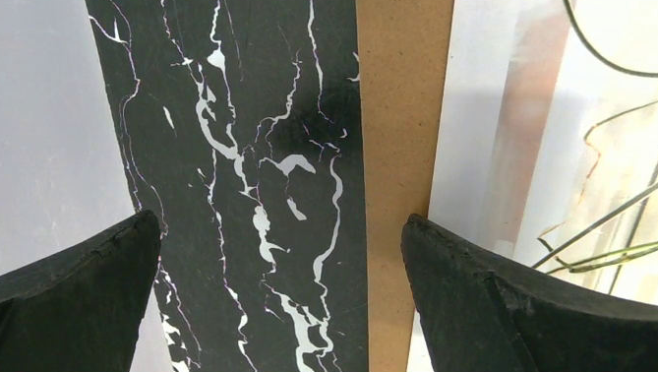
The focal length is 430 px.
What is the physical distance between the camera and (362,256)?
0.174m

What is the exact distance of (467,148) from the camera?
0.137 meters

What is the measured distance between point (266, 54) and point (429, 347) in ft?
0.361

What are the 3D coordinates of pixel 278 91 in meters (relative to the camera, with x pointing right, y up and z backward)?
(-0.019, 0.035, -0.155)

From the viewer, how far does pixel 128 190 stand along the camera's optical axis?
8.33 inches

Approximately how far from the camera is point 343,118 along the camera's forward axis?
0.151 metres

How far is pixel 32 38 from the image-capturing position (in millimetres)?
186

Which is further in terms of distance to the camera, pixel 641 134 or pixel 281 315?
pixel 281 315

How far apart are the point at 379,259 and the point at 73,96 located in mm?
166

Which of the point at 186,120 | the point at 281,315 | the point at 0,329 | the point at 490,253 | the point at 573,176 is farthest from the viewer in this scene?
the point at 281,315

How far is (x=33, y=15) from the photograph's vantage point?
0.182 m

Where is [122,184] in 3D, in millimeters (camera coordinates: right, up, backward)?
(-108, 1, -212)

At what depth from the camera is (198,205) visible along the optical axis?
19.7cm

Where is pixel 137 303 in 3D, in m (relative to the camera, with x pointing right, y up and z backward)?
(-0.057, -0.035, -0.123)

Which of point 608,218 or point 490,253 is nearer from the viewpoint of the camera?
point 490,253

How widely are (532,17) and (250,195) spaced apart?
4.75 inches

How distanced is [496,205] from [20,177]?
8.60 inches

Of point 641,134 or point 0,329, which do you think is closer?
point 0,329

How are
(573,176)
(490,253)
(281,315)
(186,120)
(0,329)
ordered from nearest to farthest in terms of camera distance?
(0,329), (490,253), (573,176), (186,120), (281,315)

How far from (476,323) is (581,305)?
0.088ft

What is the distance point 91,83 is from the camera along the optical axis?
189 millimetres

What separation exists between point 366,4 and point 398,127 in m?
0.040

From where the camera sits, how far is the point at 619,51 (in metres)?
0.113
